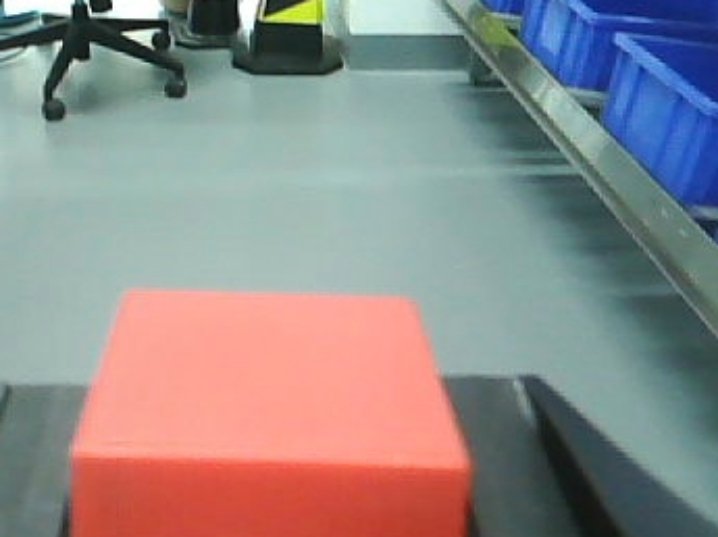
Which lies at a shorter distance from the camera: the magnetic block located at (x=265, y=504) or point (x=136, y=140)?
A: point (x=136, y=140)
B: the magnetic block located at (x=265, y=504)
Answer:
B
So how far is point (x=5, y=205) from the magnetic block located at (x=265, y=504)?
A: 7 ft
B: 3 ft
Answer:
A
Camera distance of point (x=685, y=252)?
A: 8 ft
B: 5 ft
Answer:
B
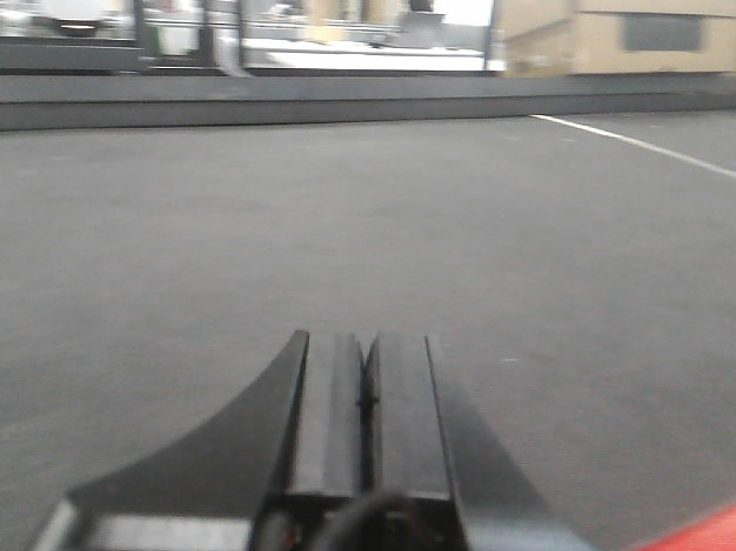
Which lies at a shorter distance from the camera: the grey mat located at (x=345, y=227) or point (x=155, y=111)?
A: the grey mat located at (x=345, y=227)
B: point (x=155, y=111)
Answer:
A
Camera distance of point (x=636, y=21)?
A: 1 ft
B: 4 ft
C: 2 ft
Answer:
B
